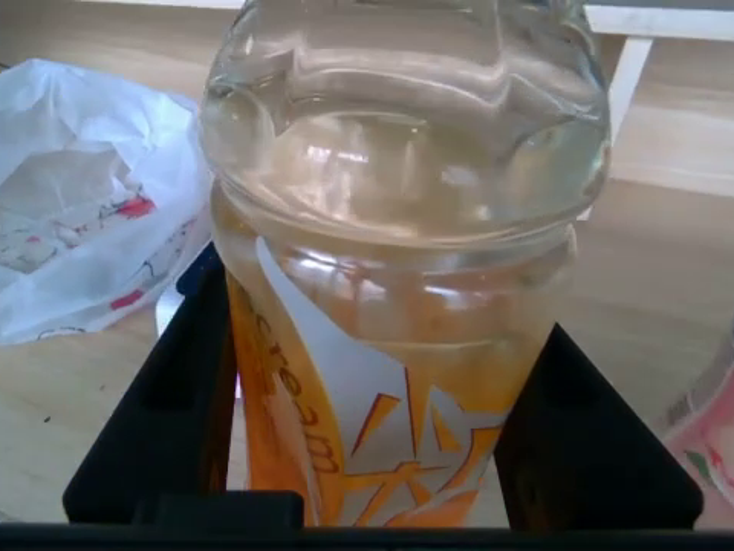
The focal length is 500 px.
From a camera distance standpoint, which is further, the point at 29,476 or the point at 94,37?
the point at 94,37

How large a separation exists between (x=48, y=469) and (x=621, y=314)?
38.7cm

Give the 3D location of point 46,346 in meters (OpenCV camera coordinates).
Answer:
(-0.220, 0.049, 0.324)

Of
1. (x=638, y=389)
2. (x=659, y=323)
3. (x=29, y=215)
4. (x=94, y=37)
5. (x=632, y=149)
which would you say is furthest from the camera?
(x=94, y=37)

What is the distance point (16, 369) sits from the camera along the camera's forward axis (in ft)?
1.011

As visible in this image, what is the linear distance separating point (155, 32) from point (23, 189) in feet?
0.887

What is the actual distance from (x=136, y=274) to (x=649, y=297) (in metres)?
0.382

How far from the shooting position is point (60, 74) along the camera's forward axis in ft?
1.499

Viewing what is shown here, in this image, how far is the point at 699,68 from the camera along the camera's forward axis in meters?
0.474

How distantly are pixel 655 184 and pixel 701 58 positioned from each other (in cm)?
12.0

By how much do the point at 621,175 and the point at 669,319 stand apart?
21.6cm

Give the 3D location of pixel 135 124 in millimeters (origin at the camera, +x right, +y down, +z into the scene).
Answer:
(-240, -156, 499)

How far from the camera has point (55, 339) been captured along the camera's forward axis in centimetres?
32.9

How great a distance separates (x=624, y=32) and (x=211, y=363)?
1.413 feet

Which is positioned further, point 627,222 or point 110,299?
point 627,222

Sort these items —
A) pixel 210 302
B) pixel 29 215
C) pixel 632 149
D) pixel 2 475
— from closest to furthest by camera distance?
pixel 210 302, pixel 2 475, pixel 29 215, pixel 632 149

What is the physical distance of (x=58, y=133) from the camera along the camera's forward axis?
495 millimetres

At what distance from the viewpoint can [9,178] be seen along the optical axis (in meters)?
0.475

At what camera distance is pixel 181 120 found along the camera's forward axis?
1.616ft

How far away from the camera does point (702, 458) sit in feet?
0.742

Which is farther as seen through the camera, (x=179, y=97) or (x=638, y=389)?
(x=179, y=97)

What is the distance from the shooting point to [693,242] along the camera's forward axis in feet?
1.508

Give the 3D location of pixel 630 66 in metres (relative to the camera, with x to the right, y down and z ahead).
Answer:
(0.197, -0.158, 0.402)
